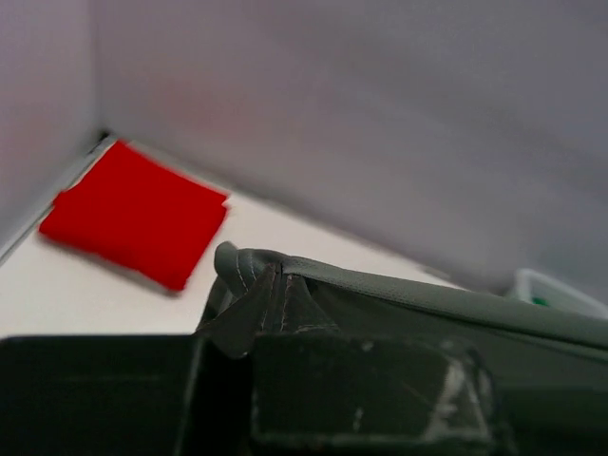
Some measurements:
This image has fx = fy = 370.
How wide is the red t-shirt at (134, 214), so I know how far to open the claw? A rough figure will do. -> About 24 cm across.
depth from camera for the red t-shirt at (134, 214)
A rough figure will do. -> About 61 cm from the camera.
